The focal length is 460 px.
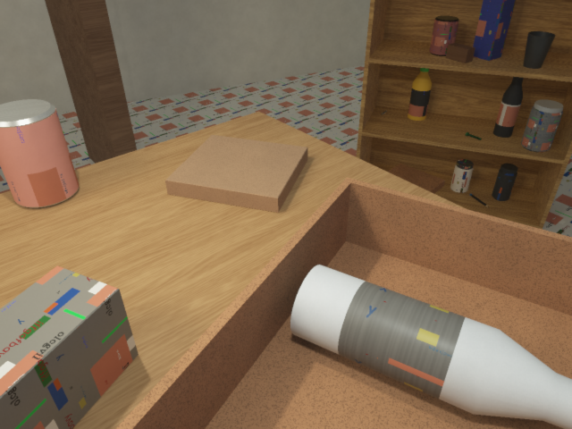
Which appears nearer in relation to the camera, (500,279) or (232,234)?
(500,279)

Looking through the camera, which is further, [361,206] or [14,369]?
[361,206]

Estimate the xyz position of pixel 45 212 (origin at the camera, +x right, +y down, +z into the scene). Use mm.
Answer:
(-283, -3, 536)

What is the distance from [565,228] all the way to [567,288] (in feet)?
4.59

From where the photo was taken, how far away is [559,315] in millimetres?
395

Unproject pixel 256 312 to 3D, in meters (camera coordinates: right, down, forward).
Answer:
(-0.022, 0.071, 0.332)

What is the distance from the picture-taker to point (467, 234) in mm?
406

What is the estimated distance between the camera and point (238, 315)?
1.011 feet

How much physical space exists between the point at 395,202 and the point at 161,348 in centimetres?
24.4

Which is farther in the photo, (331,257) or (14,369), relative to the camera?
(331,257)

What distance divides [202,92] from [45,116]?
7.571ft

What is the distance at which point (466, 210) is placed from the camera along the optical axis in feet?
1.32

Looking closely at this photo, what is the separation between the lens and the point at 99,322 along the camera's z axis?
315 mm

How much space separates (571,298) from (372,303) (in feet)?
0.62

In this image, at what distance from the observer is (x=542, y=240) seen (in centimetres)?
37.5

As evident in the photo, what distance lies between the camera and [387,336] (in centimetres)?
31.4

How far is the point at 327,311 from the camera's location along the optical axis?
0.33m
